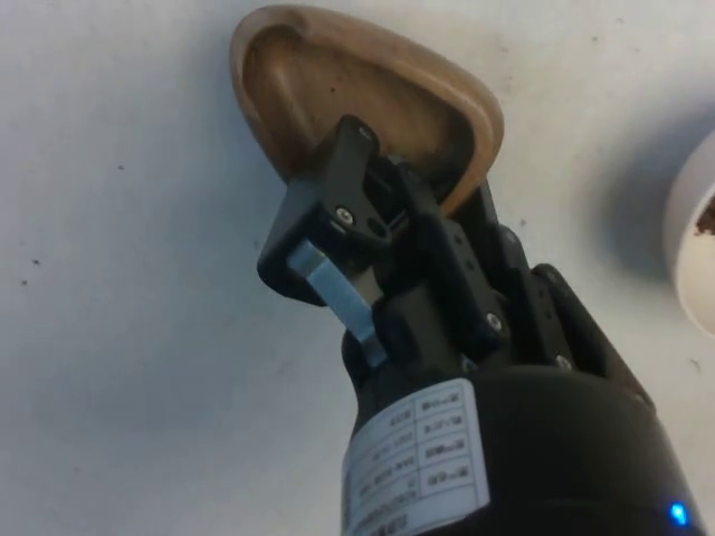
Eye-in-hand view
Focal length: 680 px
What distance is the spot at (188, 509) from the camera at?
44.7 cm

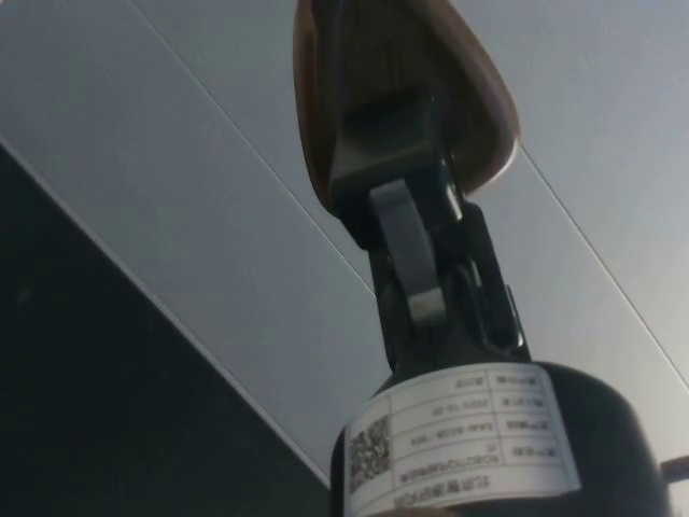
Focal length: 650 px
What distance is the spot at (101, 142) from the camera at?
129.6 cm

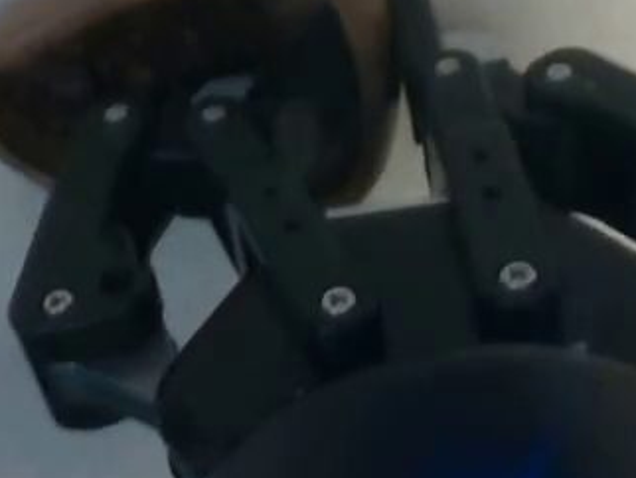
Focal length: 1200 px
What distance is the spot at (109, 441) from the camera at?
34.9 cm

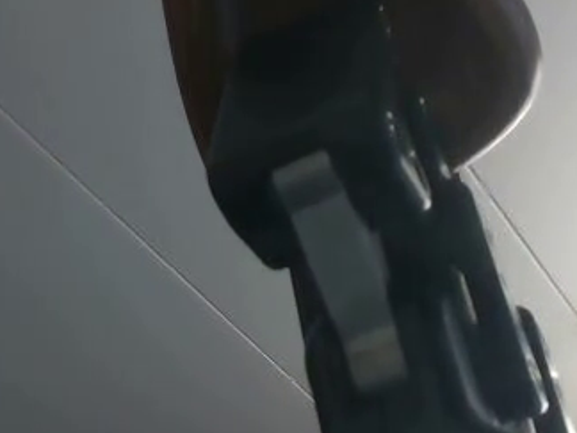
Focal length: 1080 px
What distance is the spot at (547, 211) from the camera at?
110.0 cm

